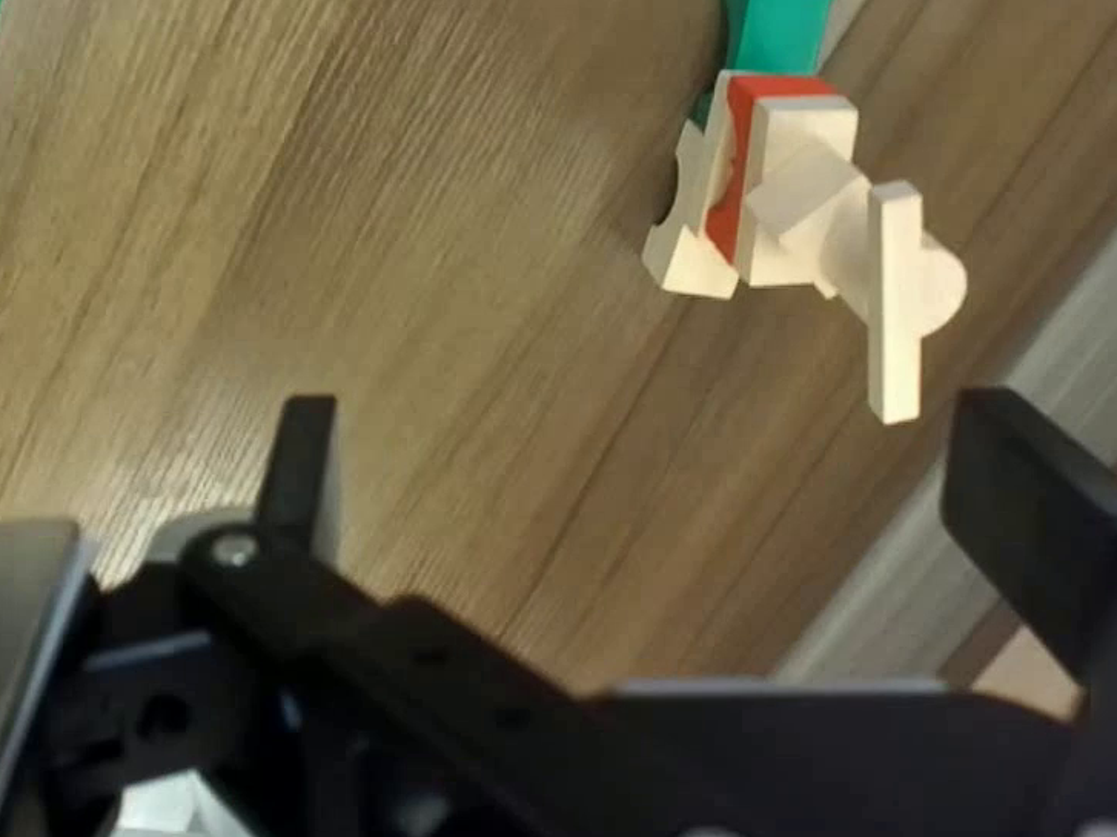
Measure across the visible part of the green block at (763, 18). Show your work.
Physical span ≈ 3.6 cm
Endpoints: (721, 16), (827, 21)
Span in the image = √((827 − 721)² + (21 − 16)²) = 106 px
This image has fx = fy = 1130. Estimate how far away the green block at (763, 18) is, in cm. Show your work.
Depth = focal length × physical span ÷ span in the image = 1130 × 3.6 ÷ 106 = 38.4 cm
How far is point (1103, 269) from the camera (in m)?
0.50
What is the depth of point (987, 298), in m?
0.50
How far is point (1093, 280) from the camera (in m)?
0.50
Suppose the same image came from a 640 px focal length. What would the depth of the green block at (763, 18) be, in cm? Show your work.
Depth = focal length × physical span ÷ span in the image = 640 × 3.6 ÷ 106 = 21.7 cm
